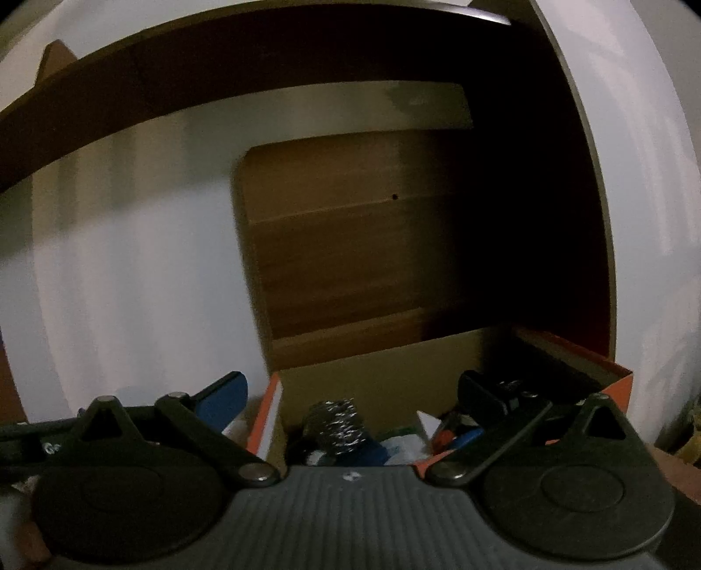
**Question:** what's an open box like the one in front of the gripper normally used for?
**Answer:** holding and storing things

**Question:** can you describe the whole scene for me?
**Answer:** a dark gripper with two open fingers reaches in from the bottom, facing an open box with orange edges that's full of mixed items, including something shiny and silvery. behind it there's a brown wooden panel against a pale wall, with a dark wooden frame or shelf around the top and right. the lighting is quite dim.

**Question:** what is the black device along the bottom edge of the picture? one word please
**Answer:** gripper

**Question:** Who's farther from the camera here, point (164, 97) or point (90, 382)?
**Answer:** Point (90, 382).

**Question:** Estimate the camera's range to the brown wooden panel @ (351, 245).
**Answer:** Approximately 0.352 m.

**Question:** how far point (297, 48) from the metal scourer @ (335, 421)
**Answer:** Approximately 0.354 m.

